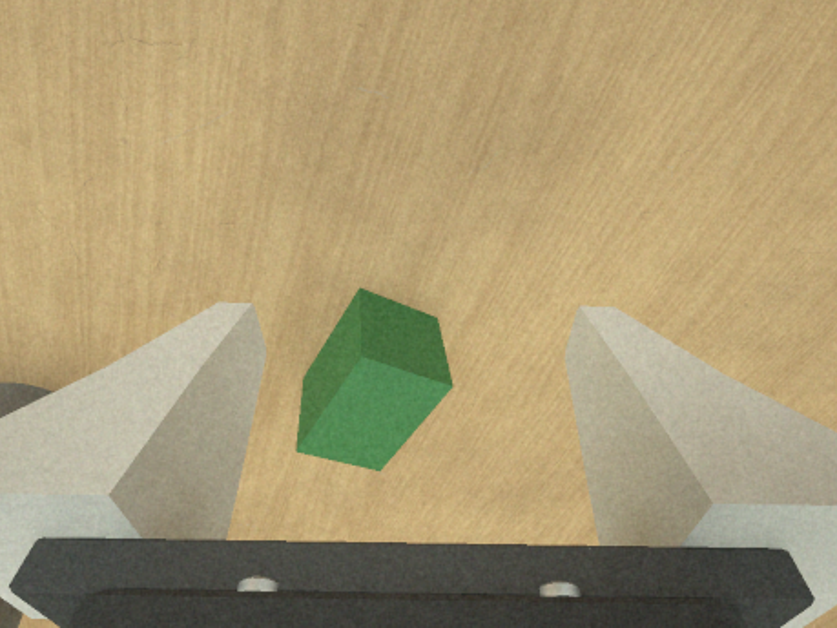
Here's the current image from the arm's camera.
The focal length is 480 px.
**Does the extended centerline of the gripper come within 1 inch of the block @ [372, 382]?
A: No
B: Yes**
A: No

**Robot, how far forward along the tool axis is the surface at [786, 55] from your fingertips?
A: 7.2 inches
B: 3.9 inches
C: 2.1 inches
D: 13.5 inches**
B: 3.9 inches

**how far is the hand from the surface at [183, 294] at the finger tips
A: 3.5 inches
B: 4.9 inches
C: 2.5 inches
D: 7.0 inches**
B: 4.9 inches

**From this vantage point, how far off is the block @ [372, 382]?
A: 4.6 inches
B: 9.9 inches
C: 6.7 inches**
C: 6.7 inches

